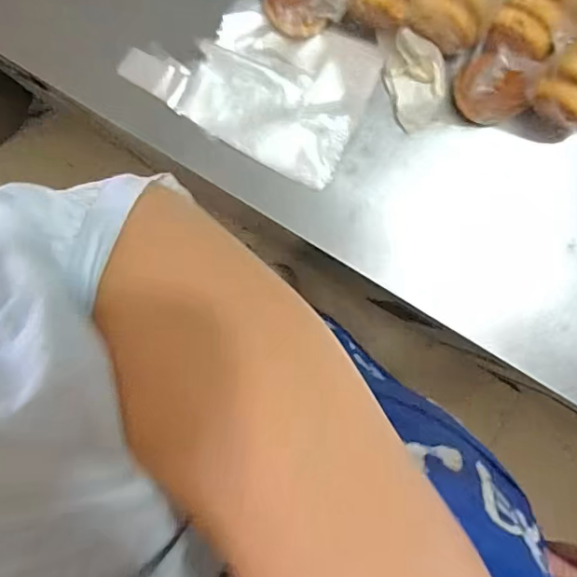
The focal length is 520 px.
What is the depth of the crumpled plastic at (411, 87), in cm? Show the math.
Edge pixels: (400, 29), (431, 125)
True size ≈ 11.6 cm
Size in the image = √((431 - 400)² + (125 - 29)²) = 101 px
Depth = focal length · true size / size in the image = 520 · 11.6 / 101 = 59.7 cm
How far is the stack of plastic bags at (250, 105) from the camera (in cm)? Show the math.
Edge pixels: (126, 53), (342, 157)
True size ≈ 27.5 cm
Size in the image = √((342 - 126)² + (157 - 53)²) = 240 px
Depth = focal length · true size / size in the image = 520 · 27.5 / 240 = 59.6 cm
